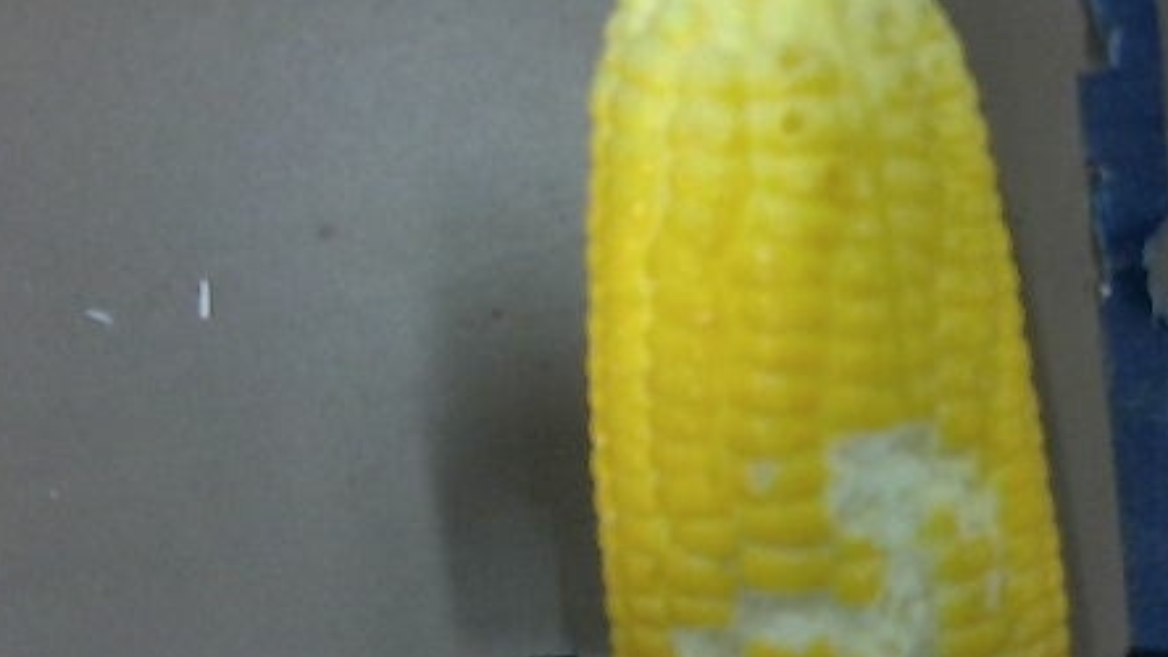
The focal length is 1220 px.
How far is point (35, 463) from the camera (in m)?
0.15
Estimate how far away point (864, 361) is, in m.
0.10
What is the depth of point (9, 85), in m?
0.14
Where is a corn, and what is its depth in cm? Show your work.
Pixel: (835, 587)
Edges: (591, 317), (1015, 274)
Size in pixels = √((1015 − 591)² + (317 − 274)²) = 426 px
True size ≈ 4.1 cm
Depth = focal length × true size / size in pixels = 1220 × 4.1 / 426 = 11.7 cm
